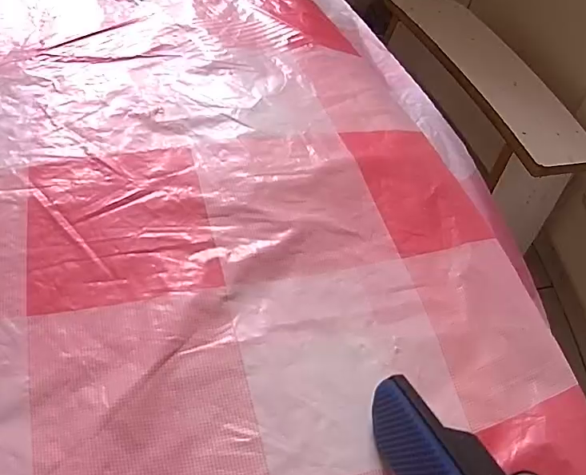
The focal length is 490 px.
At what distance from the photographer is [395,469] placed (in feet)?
0.337

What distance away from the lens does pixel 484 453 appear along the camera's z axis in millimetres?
84

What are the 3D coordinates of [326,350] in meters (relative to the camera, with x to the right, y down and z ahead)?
(0.010, 0.030, 0.128)

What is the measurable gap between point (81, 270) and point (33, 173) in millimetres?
43

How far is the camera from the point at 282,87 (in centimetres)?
19.4

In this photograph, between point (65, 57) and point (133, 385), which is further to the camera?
point (65, 57)

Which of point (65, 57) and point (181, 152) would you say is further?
point (65, 57)

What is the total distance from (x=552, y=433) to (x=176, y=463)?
0.341ft

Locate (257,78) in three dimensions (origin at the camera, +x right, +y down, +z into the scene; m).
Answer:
(-0.013, -0.065, 0.195)

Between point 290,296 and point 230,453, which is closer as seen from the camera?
point 230,453

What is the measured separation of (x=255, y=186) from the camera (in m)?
0.158

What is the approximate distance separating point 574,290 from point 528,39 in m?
0.403

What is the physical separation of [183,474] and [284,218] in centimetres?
8.1

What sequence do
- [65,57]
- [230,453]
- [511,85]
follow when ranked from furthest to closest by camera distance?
[511,85], [65,57], [230,453]

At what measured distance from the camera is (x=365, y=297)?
5.53 inches

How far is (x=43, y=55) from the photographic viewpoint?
0.596 feet

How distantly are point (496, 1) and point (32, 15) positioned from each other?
2.691 feet

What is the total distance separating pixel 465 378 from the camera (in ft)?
0.424

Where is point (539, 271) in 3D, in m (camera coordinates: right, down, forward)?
(0.417, 0.051, 0.747)

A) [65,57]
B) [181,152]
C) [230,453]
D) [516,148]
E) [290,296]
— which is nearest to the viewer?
[230,453]

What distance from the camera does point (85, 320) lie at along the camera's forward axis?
4.69 inches

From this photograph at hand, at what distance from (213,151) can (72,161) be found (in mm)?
48

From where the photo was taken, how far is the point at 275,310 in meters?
0.132
